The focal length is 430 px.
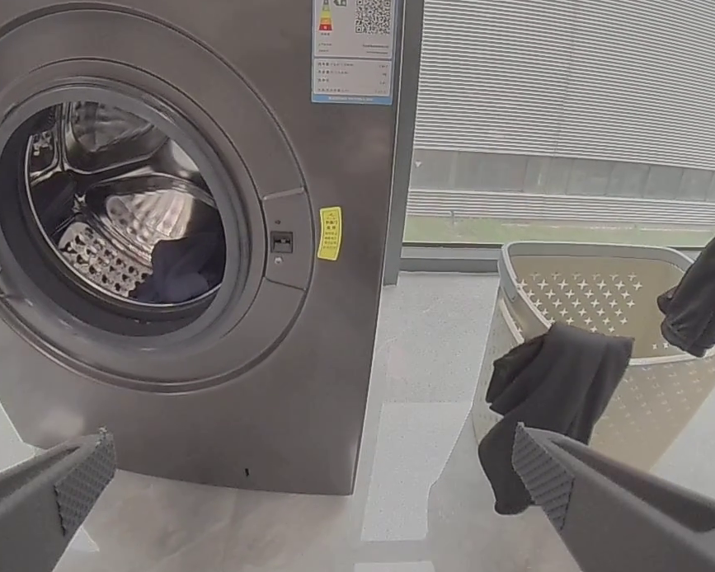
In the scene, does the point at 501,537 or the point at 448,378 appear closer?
the point at 501,537

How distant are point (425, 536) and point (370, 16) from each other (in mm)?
689

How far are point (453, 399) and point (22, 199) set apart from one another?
820 millimetres

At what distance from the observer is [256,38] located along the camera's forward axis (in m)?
0.293

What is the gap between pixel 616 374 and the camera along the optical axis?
0.487m

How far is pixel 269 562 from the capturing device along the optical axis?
569 millimetres

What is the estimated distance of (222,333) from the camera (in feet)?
1.536

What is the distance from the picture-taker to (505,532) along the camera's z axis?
63.0 cm

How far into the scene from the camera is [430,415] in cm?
83.1

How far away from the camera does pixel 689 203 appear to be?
1.316m

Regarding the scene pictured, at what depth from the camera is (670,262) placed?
69.5 centimetres

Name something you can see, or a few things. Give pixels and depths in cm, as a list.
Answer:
- drum [115,217]: 69.7 cm

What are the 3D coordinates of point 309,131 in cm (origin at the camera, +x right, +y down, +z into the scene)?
(-3.9, -12.9, 34.0)

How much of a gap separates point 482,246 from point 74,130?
1132 millimetres

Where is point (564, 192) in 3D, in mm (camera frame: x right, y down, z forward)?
(649, -275, 1257)

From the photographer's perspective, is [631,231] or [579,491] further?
[631,231]

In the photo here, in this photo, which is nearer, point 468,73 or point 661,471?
point 661,471

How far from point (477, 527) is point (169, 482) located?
500 mm
